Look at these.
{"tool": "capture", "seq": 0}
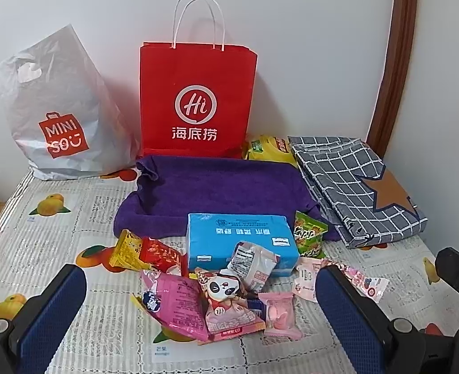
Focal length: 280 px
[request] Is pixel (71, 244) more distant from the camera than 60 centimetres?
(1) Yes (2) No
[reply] 2
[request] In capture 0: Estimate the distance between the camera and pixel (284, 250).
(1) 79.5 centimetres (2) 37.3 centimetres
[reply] 2
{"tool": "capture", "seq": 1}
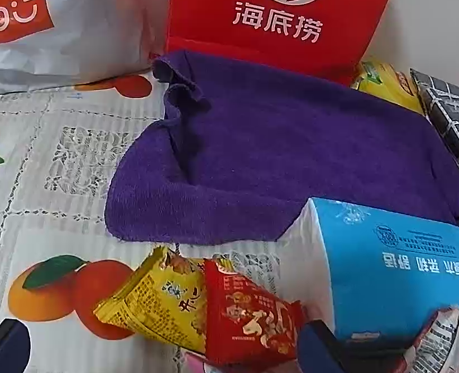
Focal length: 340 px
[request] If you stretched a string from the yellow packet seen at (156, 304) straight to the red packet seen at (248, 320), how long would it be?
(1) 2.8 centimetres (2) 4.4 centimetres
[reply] 2
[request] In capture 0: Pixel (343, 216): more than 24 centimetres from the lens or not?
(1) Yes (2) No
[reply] 1
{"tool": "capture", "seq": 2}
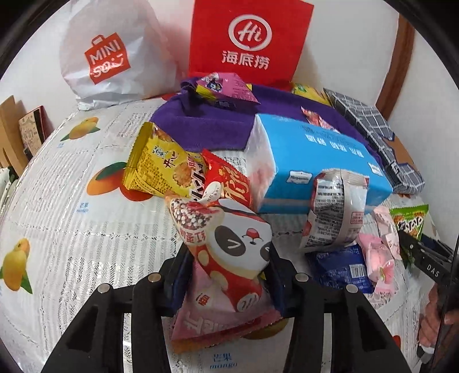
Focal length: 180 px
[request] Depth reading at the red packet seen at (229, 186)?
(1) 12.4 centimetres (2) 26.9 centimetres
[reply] 1
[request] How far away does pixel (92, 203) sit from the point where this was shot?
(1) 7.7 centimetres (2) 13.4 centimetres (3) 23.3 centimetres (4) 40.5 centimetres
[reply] 2
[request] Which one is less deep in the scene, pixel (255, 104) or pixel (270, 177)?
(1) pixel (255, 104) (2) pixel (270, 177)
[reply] 2
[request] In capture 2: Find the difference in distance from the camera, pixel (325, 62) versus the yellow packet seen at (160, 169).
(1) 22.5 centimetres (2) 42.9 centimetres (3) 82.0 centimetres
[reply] 1
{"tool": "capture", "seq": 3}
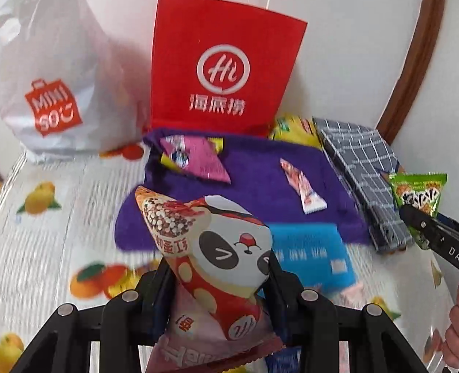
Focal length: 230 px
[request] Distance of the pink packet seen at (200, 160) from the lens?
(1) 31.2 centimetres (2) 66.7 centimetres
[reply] 1
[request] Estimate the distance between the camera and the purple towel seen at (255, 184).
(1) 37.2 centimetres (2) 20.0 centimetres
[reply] 1
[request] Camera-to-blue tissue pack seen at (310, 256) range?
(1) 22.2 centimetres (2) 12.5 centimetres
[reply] 1
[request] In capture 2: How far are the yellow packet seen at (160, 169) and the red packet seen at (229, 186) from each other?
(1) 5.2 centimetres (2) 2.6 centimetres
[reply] 1
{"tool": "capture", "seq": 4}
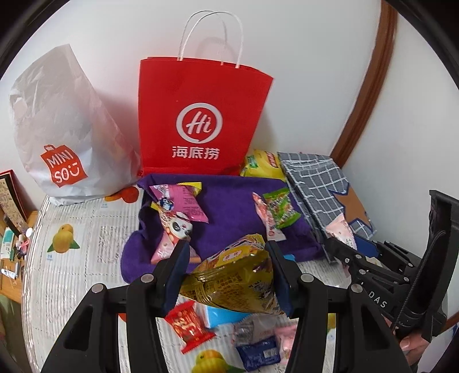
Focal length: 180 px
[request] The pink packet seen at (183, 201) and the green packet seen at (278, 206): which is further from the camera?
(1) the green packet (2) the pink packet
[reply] 1
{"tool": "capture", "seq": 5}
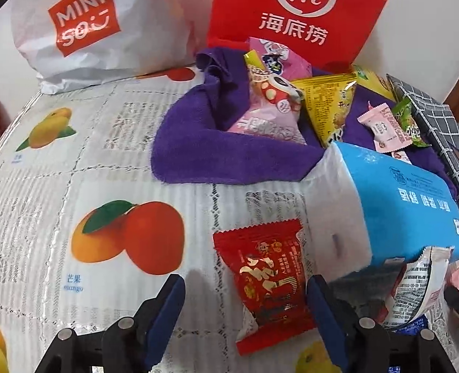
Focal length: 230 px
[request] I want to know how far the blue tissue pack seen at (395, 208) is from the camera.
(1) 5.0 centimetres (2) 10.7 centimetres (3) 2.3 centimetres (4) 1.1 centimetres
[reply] 2
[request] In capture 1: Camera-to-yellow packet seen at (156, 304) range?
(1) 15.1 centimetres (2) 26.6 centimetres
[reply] 1
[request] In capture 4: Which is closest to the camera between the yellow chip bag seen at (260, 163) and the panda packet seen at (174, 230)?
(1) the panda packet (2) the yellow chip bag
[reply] 1
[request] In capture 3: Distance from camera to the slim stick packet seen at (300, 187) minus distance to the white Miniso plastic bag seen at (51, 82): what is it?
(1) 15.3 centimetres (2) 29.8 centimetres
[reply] 1
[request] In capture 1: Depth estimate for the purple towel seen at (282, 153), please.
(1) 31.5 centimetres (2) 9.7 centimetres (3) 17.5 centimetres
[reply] 1
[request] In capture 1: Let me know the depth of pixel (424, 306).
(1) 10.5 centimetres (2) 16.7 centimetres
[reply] 2
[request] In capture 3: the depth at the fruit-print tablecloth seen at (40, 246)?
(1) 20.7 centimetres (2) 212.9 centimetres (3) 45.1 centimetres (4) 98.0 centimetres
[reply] 1
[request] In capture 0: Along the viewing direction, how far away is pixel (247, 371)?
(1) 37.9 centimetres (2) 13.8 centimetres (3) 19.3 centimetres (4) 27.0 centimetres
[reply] 4
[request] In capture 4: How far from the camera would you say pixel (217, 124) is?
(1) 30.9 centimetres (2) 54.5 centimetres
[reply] 1
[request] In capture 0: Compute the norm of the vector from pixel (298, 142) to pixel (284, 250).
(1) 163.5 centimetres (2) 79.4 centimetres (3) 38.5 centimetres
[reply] 3
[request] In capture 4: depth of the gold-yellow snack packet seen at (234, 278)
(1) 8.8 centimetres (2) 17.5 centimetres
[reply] 1
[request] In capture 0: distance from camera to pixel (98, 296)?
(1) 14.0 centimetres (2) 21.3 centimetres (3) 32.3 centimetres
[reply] 3
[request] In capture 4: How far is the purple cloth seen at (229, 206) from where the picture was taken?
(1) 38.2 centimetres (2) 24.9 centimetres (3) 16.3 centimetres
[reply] 1
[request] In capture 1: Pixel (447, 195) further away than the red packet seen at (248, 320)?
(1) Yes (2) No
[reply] 1
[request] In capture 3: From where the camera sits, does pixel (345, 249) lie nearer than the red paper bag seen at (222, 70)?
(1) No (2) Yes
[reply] 2
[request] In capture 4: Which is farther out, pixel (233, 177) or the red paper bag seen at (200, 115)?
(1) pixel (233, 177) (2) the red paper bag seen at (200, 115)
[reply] 1
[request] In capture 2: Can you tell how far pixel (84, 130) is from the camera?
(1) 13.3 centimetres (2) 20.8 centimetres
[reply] 2
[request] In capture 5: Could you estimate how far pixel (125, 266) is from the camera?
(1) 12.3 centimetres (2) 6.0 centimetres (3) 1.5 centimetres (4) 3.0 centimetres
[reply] 1
